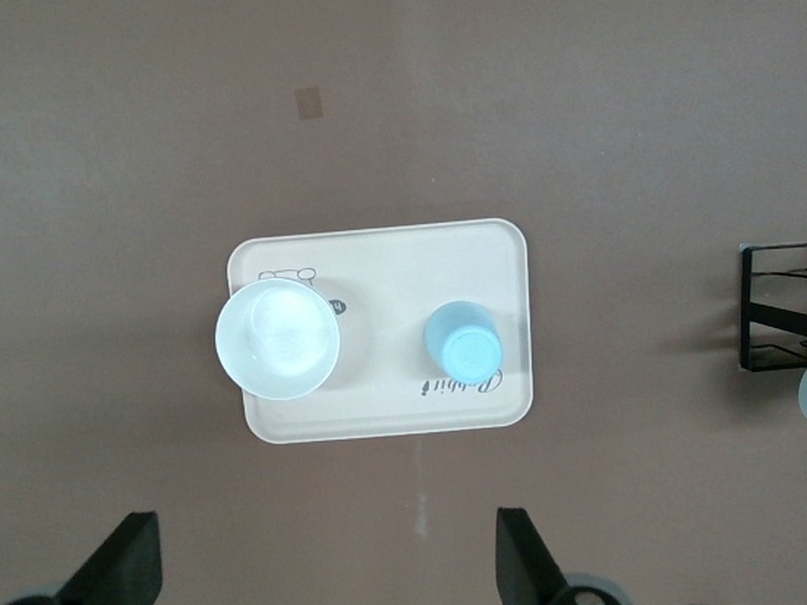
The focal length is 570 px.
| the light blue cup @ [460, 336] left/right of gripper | Right |
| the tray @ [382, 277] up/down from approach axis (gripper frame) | Up 53 mm |
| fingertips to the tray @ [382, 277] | 432 mm |
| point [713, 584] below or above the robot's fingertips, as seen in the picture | Below |
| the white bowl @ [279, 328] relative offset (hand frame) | Left 79 mm / up 2 mm / forward 417 mm |
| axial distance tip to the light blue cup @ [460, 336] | 342 mm |
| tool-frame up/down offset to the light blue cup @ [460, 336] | Up 5 mm |
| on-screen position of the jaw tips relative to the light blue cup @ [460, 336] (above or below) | Below |
